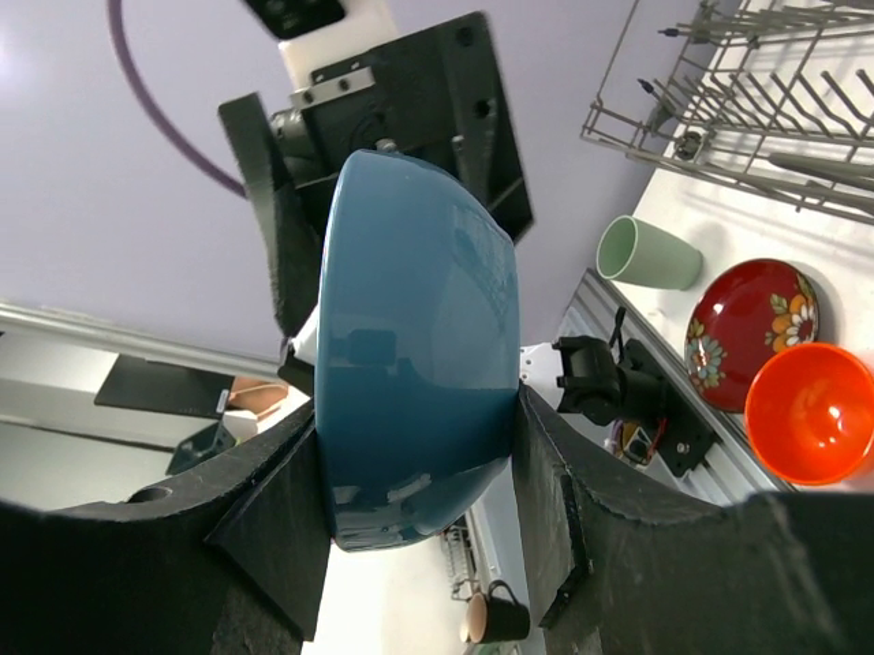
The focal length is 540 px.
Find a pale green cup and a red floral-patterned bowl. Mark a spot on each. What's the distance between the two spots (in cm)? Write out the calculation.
Pale green cup: at (638, 253), depth ≈ 60.3 cm
Red floral-patterned bowl: at (757, 310), depth ≈ 54.1 cm
Gap across the image ≈ 12.0 cm
Depth gap = 60.3 - 54.1 = 6.2 cm
Straight-line distance = √(gap across the image² + depth gap²) = √(12.0² + 6.2²) = 13.5 cm
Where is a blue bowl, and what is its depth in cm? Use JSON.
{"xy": [417, 362], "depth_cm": 11.7}
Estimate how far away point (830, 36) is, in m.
0.511
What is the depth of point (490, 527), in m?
1.015
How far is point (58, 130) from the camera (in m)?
0.666
